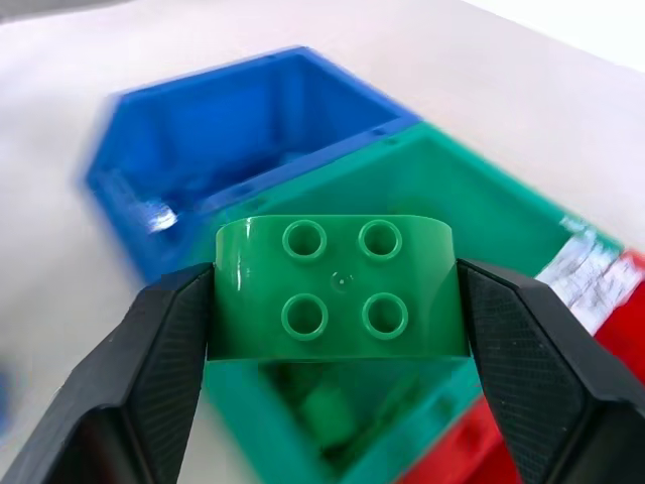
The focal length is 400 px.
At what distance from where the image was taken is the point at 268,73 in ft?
0.94

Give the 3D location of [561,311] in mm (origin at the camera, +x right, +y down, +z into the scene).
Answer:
(41, 12, 67)

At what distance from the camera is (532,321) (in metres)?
0.07

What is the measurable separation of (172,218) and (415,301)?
16.6 centimetres

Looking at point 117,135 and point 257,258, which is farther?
point 117,135

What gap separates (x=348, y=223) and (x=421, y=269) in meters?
0.02

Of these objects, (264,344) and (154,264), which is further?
(154,264)

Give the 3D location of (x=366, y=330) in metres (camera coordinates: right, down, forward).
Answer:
(0.010, 0.019, 0.083)

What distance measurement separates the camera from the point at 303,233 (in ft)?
0.29

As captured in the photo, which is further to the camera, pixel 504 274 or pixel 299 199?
pixel 299 199

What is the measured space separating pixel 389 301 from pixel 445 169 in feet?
0.54

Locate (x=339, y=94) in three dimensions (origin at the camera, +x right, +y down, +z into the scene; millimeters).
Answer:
(15, -103, 279)

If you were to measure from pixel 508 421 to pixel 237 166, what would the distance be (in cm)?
26.9

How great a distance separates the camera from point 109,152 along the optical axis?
0.800ft

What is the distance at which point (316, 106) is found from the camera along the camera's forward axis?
30.2 cm

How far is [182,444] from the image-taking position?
0.07 m

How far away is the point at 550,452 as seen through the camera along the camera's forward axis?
61mm

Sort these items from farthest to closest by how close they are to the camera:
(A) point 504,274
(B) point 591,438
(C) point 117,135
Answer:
(C) point 117,135 → (A) point 504,274 → (B) point 591,438

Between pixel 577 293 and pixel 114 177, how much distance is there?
0.25m

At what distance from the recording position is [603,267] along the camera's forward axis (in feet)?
0.55

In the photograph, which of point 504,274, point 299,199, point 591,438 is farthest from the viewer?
point 299,199

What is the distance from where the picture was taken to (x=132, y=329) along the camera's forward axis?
6.5cm

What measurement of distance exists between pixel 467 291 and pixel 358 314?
2.6cm
